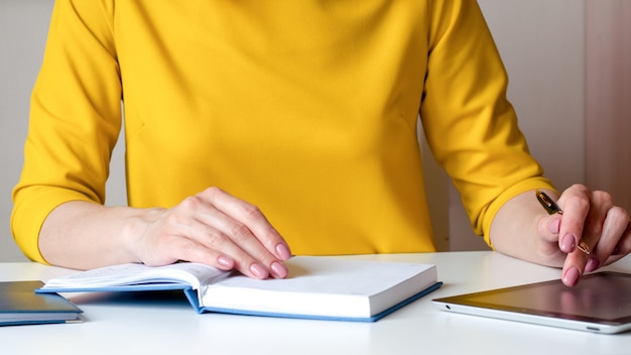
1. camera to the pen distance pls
The pen lies at roughly 1.4 m from the camera.
